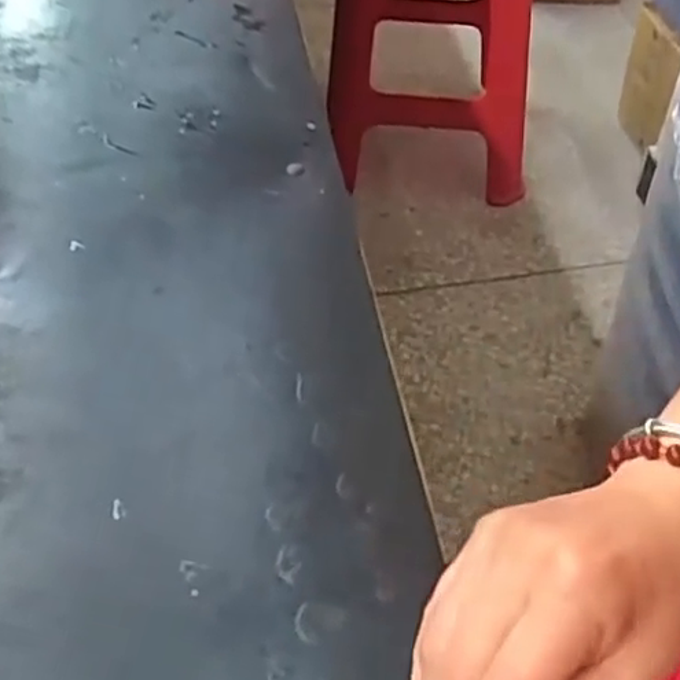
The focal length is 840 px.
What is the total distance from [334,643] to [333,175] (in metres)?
0.27

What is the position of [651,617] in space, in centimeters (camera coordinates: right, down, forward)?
(9.3, 8.3, 24.6)

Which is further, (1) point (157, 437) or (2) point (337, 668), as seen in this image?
(1) point (157, 437)

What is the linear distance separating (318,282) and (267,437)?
0.10 meters

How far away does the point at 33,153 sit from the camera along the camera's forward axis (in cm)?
50.3

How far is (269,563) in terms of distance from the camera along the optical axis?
336 millimetres

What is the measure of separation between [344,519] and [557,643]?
0.13 meters

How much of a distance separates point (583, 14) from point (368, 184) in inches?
32.98

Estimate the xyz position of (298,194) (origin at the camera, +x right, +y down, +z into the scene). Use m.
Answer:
(-0.023, -0.083, 0.477)

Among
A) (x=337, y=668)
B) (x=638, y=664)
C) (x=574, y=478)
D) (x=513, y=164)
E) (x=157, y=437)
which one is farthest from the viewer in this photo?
(x=513, y=164)

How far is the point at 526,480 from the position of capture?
1130 millimetres

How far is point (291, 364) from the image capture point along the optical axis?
394 millimetres

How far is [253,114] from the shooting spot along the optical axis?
51.7 cm

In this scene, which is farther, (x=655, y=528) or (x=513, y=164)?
(x=513, y=164)

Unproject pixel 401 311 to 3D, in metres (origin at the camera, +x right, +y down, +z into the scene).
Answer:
(0.099, -0.047, 1.331)

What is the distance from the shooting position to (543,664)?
23.0 cm

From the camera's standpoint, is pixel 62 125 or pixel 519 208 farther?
pixel 519 208

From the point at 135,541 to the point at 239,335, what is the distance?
10.7cm

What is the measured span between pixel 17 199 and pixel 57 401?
140 mm

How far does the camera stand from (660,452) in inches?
11.56

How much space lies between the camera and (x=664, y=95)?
1505mm

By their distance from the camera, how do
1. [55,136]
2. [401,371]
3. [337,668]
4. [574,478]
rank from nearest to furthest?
[337,668] → [55,136] → [574,478] → [401,371]

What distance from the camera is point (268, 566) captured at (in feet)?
1.10
